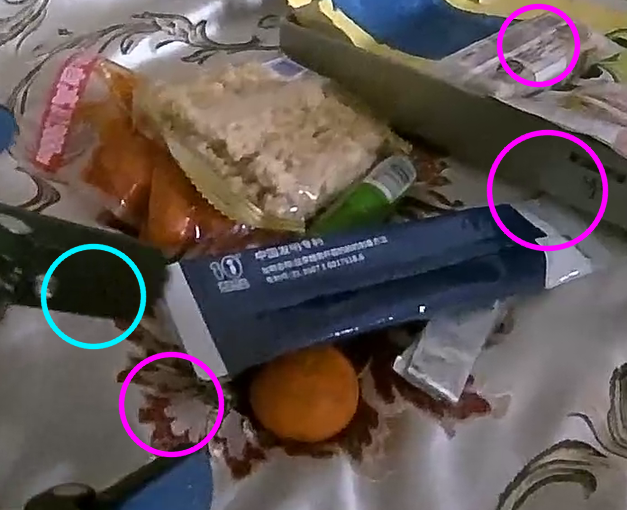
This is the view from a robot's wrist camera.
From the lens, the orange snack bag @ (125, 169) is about 10 inches away.
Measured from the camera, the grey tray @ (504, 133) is 10 inches away.
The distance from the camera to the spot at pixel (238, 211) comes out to 9 inches.
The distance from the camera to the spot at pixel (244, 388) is 8 inches.
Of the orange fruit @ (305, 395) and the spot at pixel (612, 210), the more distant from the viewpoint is the spot at pixel (612, 210).
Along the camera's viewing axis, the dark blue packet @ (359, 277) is 9 inches out.
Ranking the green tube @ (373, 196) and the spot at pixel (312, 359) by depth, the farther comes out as the green tube @ (373, 196).
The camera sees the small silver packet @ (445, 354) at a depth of 9 inches.
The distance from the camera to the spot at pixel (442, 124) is 11 inches.
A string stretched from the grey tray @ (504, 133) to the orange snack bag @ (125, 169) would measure 6 inches.
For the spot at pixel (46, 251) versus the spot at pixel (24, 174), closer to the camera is the spot at pixel (46, 251).
